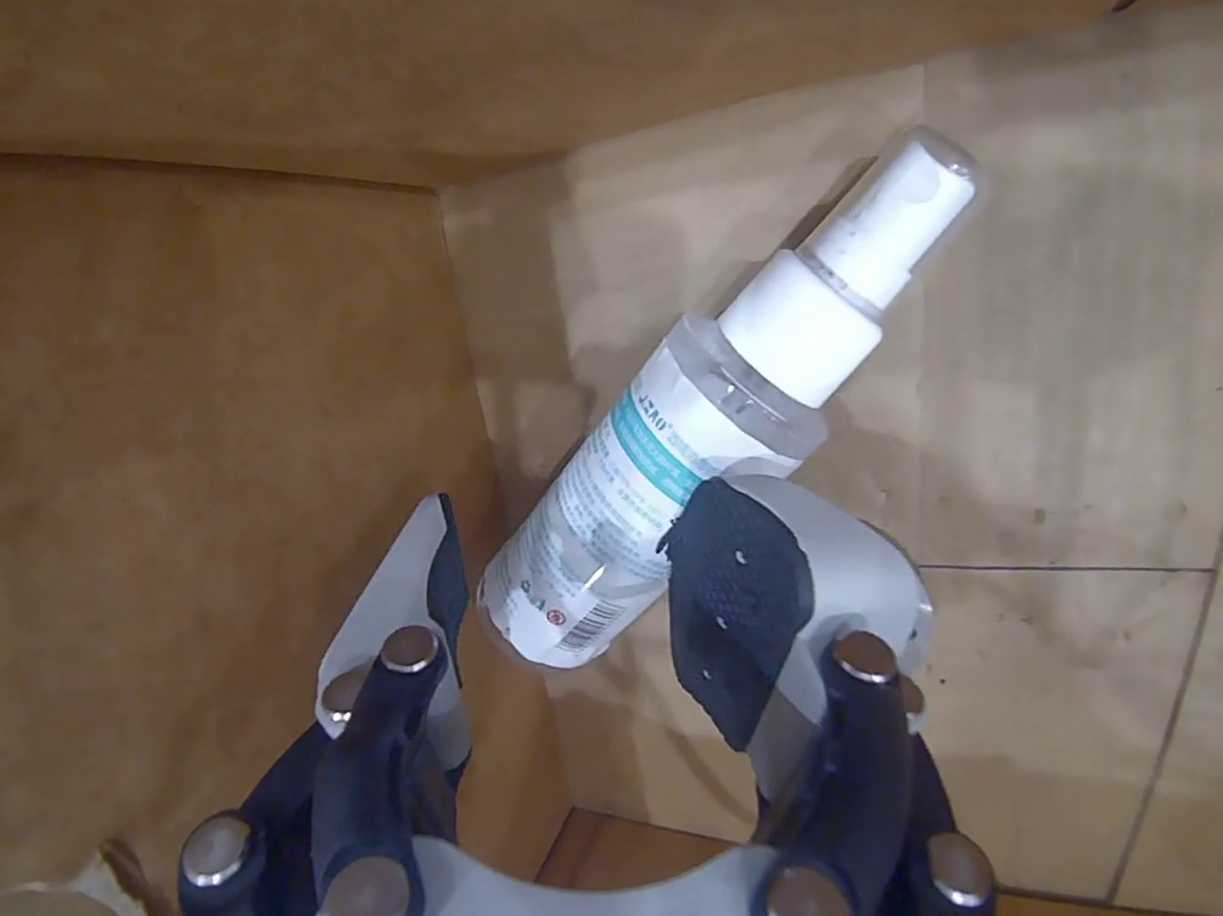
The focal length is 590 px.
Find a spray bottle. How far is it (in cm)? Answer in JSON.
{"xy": [734, 393], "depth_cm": 10.9}
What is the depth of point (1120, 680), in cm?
12.8
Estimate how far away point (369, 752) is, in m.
0.07
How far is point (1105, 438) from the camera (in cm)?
11.4
